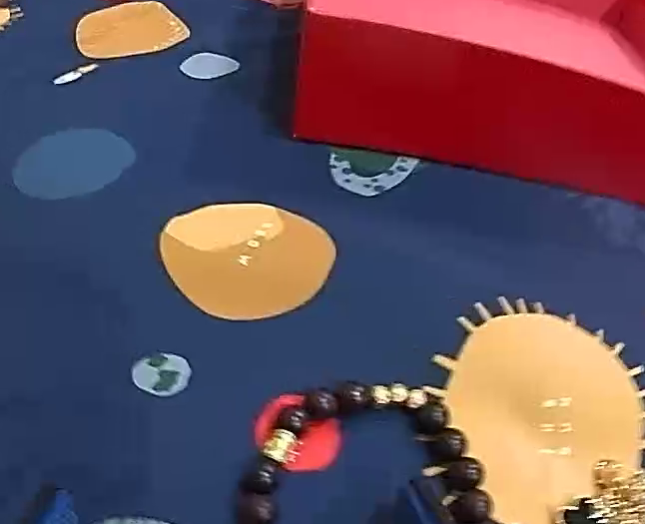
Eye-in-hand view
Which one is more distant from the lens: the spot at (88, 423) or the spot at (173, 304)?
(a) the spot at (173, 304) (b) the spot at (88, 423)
(a) the spot at (173, 304)

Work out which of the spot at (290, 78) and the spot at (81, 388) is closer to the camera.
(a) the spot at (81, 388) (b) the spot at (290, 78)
(a) the spot at (81, 388)

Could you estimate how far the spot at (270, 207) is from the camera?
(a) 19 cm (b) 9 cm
(a) 19 cm

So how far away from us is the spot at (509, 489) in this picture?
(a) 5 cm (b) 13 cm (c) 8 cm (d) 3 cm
(b) 13 cm

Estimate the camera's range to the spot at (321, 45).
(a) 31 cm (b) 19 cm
(b) 19 cm

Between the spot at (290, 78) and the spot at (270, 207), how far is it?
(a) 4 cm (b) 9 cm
(b) 9 cm

